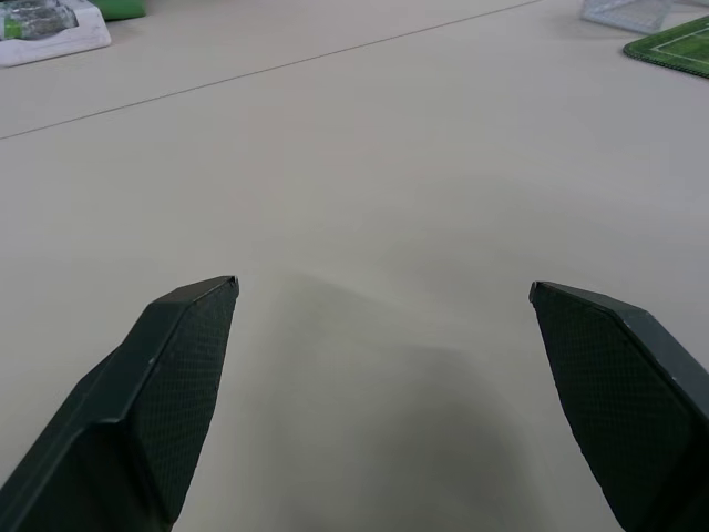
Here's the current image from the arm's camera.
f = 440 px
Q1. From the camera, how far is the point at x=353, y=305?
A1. Roughly 5.2 inches from the viewpoint.

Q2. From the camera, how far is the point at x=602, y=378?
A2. Roughly 2.9 inches from the viewpoint.

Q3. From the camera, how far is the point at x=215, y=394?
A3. Roughly 3.3 inches from the viewpoint.

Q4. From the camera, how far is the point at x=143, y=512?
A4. Roughly 2.5 inches from the viewpoint.

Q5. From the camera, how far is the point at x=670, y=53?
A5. Roughly 10.6 inches from the viewpoint.

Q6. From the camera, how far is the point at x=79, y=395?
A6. Roughly 2.3 inches from the viewpoint.

